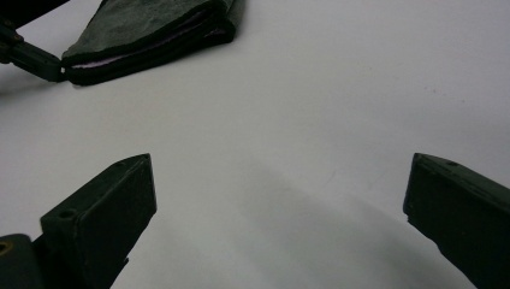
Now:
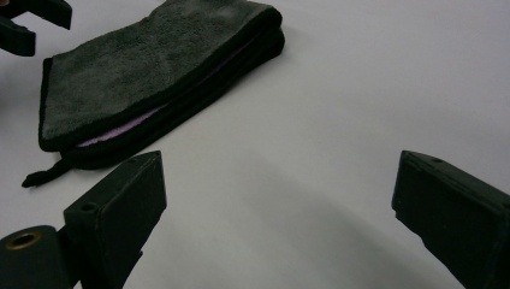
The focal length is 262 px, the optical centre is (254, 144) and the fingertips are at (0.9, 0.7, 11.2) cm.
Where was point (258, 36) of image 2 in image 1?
[204, 21]
